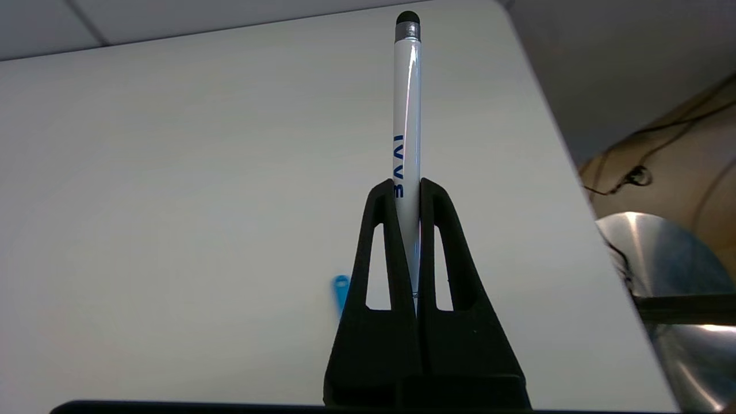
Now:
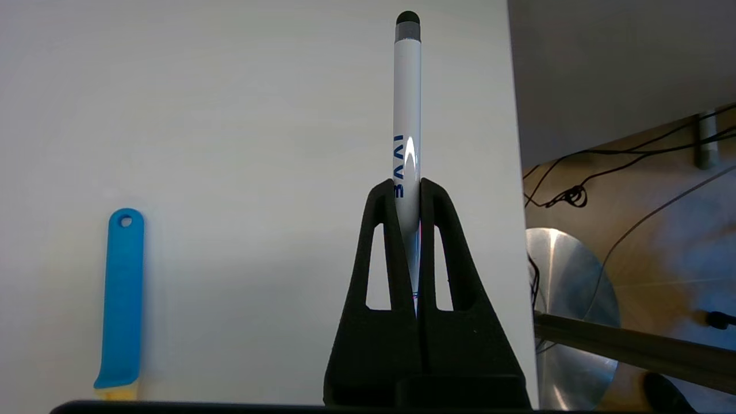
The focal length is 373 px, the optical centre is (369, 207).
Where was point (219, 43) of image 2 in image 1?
[344, 148]
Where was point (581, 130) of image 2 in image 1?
[624, 118]
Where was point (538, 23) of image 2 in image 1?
[559, 51]
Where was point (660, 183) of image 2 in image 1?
[728, 137]
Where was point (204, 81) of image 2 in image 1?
[343, 177]
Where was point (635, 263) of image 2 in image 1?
[731, 224]
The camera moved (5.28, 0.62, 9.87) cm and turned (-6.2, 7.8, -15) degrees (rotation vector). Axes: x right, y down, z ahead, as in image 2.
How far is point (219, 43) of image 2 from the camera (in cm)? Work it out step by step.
Match in image 1: (344, 148)
Lens distortion: small
Corrected for the turn = (344, 148) rotated by (6.2, -7.8, 15) degrees = (314, 93)
Shift in x = 314 - 219 = 95 px
Pixels from centre = 314 - 369 = -55 px
Depth = (focal length * move right - pixels from centre * move ahead) / shift = (373 * 5.28 - (-55) * 9.87) / 95 = (1969.44 - (-542.85)) / 95 = 2512.29 / 95 = 26.4 cm
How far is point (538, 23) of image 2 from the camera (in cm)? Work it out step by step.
Match in image 1: (559, 51)
Lens distortion: small
Corrected for the turn = (559, 51) rotated by (6.2, -7.8, 15) degrees = (543, 62)
Shift in y = 62 - 23 = 39 px
Pixels from centre = 62 - 207 = -145 px
Depth = (focal length * move down - pixels from centre * move ahead) / shift = (373 * 0.62 - (-145) * 9.87) / 39 = (231.26 - (-1431.15)) / 39 = 1662.41 / 39 = 42.6 cm
